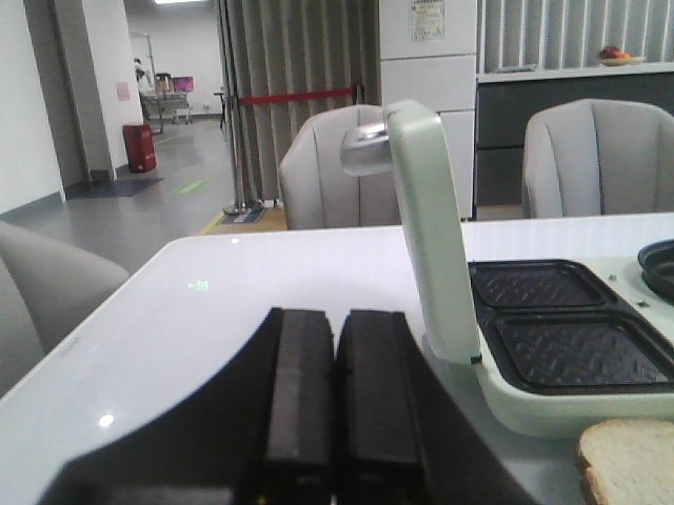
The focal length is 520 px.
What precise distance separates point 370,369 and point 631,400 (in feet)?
1.064

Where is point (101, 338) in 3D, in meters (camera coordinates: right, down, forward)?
(-0.272, 0.126, 0.599)

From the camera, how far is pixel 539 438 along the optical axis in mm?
395

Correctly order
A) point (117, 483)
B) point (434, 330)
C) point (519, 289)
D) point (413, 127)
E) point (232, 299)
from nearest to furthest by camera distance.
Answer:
point (117, 483)
point (413, 127)
point (434, 330)
point (519, 289)
point (232, 299)

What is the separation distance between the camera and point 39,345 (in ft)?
2.278

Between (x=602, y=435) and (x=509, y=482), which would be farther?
(x=602, y=435)

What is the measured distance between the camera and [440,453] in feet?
0.239

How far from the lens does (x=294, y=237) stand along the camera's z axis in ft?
3.029

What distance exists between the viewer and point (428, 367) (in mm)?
93

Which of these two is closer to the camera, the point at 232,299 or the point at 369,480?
the point at 369,480

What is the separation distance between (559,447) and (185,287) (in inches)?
20.30

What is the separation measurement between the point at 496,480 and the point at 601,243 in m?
0.805

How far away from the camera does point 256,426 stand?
0.075 metres

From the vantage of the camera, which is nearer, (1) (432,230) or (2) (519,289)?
(1) (432,230)

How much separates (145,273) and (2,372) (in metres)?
0.232

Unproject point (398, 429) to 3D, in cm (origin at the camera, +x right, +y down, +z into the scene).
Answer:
(0.9, 3.0, 7.7)

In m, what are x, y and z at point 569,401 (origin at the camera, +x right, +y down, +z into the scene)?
(0.153, 0.114, 0.345)

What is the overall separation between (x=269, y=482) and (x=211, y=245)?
0.863m

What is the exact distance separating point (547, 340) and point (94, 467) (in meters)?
0.419

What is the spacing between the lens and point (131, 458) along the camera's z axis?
6.6 cm

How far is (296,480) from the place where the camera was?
0.073m

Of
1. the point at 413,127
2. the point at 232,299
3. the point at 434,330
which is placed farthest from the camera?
the point at 232,299

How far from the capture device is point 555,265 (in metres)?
0.567
